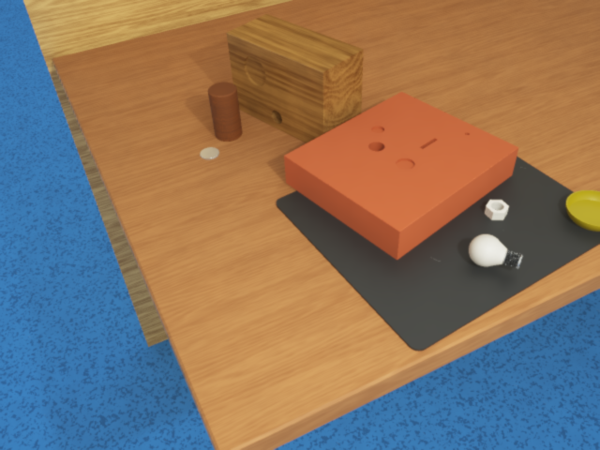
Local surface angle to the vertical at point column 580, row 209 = 90 deg
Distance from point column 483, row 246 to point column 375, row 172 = 0.13 m
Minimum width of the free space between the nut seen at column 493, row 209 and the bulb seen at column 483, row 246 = 0.05 m
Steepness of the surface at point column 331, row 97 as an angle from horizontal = 90 deg
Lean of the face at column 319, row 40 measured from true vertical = 90 deg
